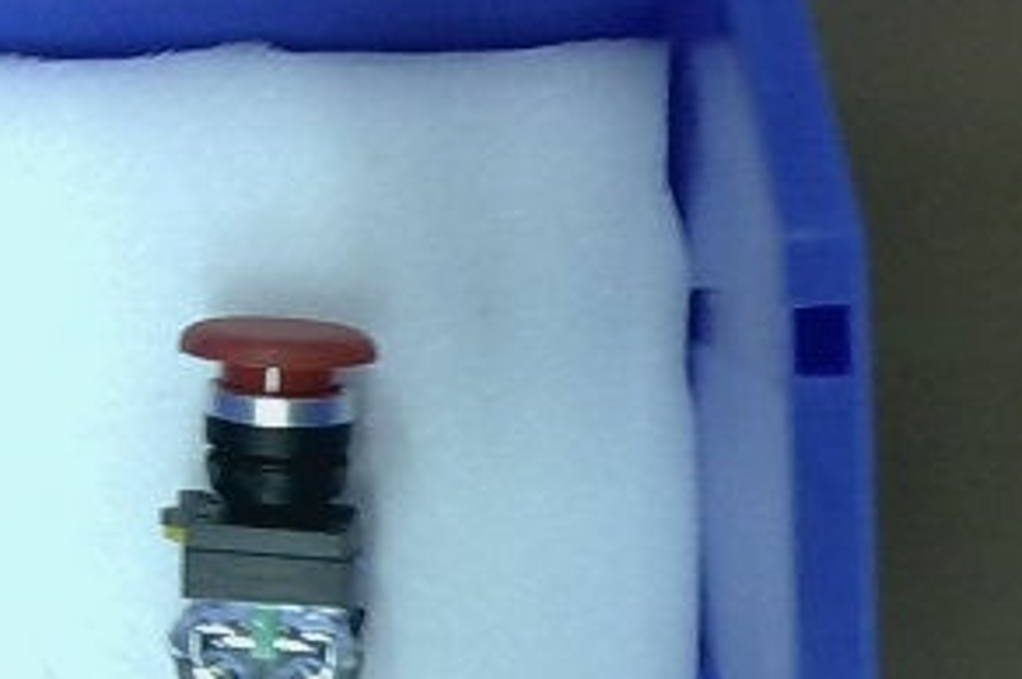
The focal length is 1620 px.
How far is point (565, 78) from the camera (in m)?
0.331
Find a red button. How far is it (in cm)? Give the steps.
Pixel: (271, 355)
Edge pixels: (179, 349), (368, 363)
Span in pixels = √((368 − 179)² + (363 − 349)²) = 190 px
Physical span ≈ 3.6 cm
Depth = focal length × physical span / span in pixels = 1620 × 3.6 / 190 = 30.7 cm
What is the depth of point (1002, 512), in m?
0.381
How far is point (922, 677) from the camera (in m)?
0.386
